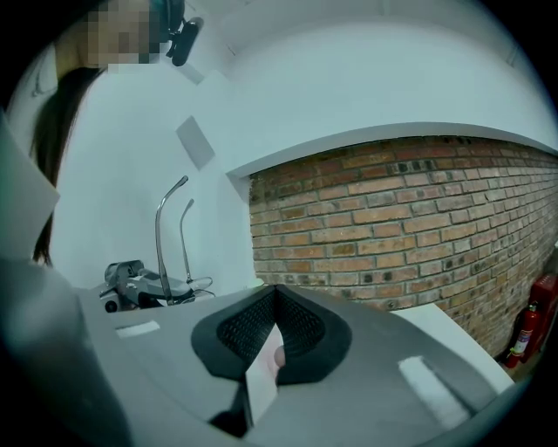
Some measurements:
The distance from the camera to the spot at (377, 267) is 43 centimetres.
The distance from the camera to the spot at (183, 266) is 46 centimetres.
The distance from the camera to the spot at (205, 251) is 53 centimetres.
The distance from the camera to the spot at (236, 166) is 57 centimetres.
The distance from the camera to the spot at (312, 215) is 56 centimetres.
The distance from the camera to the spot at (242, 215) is 67 centimetres.
